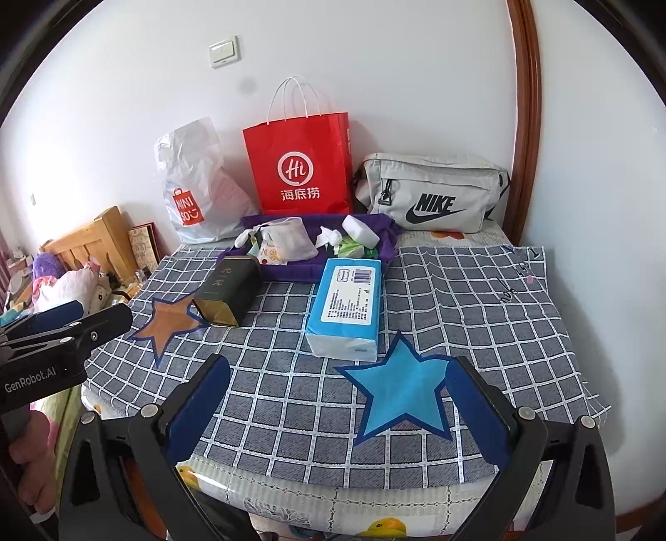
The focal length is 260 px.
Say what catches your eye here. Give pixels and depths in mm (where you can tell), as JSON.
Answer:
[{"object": "white sponge", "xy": [360, 229], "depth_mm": 481}, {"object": "blue tissue pack", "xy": [348, 308], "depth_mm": 336}, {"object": "mesh pouch", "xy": [289, 239]}, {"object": "dark tin", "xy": [229, 291], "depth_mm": 378}]

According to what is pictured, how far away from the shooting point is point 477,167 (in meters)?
0.485

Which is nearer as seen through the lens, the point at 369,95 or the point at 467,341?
the point at 467,341

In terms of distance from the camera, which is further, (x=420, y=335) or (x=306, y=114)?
(x=306, y=114)

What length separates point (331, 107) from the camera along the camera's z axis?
0.542 meters

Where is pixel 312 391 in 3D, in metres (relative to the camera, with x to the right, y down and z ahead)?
(-0.033, 0.136, 0.303)

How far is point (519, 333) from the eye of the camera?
1.071 feet

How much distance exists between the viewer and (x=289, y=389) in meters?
0.308

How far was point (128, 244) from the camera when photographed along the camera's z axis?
0.813m

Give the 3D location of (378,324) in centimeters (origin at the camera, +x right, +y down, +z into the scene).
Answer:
(5.0, 5.2, 32.0)

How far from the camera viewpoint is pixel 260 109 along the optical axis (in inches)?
21.55

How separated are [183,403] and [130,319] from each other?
9.9 centimetres

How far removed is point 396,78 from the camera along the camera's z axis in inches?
18.62

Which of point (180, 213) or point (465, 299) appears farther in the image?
point (180, 213)

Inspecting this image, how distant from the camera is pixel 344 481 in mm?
213

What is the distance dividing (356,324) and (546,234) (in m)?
0.584

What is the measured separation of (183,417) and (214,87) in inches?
31.13

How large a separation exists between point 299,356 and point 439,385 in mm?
194
